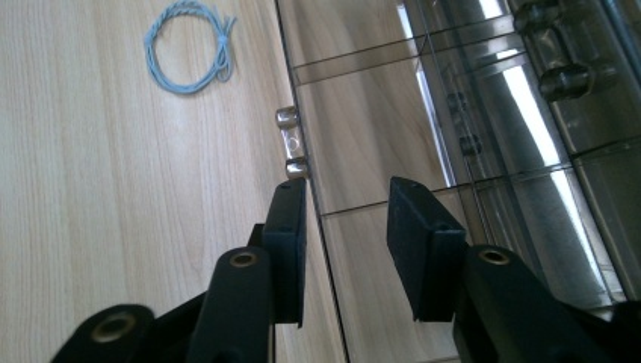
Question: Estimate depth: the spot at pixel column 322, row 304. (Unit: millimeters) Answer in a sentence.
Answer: Looking through the camera, the spot at pixel column 322, row 304 is about 175 mm away.

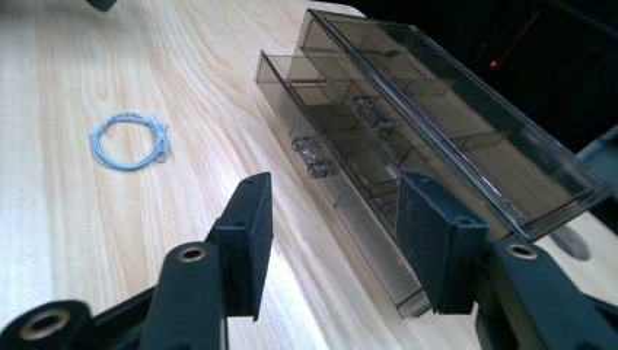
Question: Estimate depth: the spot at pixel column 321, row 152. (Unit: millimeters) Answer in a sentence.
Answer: Looking through the camera, the spot at pixel column 321, row 152 is about 219 mm away.

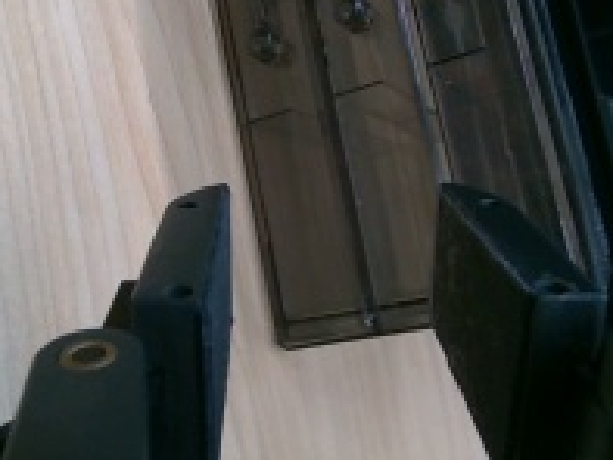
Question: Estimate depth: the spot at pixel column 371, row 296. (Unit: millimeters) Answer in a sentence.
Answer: Looking through the camera, the spot at pixel column 371, row 296 is about 223 mm away.

